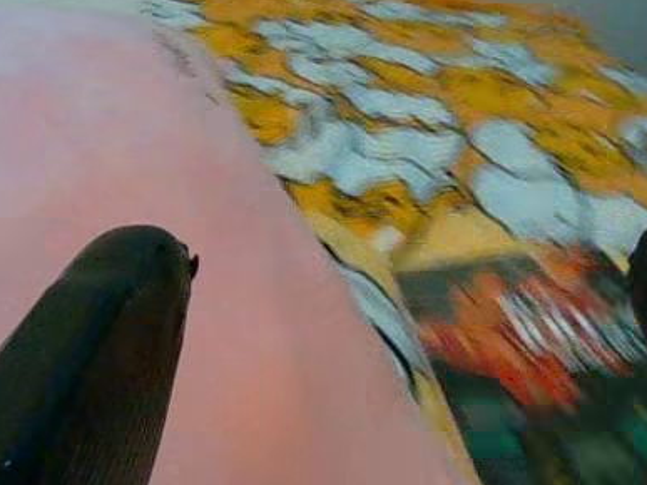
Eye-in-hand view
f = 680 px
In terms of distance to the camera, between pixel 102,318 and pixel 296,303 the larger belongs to pixel 296,303.
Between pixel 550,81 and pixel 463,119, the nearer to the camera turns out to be pixel 463,119.
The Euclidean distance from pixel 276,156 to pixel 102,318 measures 19in.
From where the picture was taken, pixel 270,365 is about 8in away.
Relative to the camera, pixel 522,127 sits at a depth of 28in.
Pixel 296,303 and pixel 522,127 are 22in apart.
